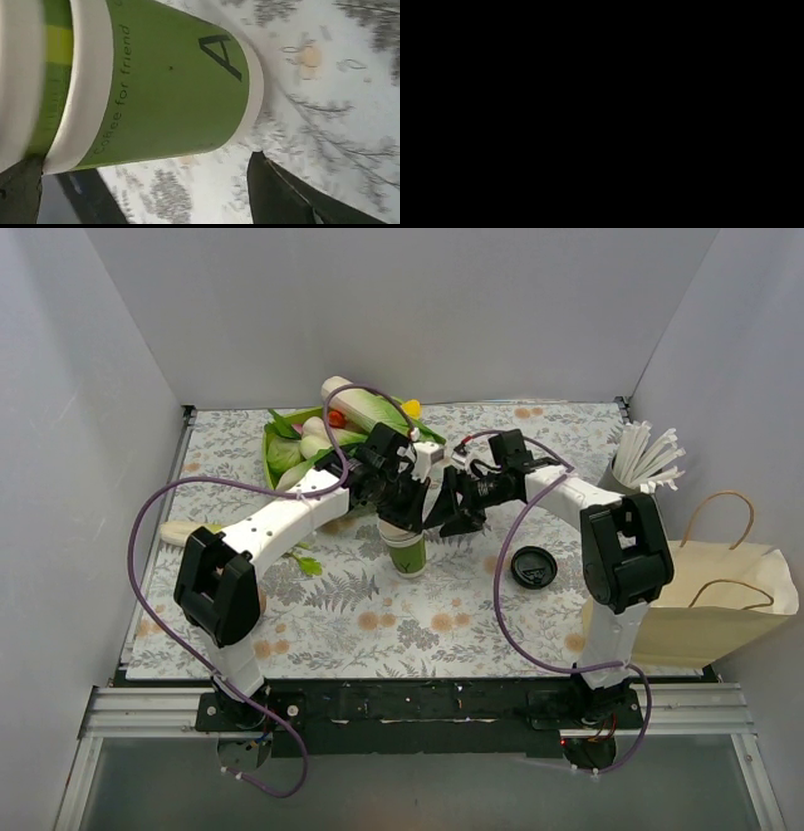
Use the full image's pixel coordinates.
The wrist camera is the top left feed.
Counting only the direction the gripper points, the outer cup at x=166, y=86 is ahead of the jaw tips by 3cm.
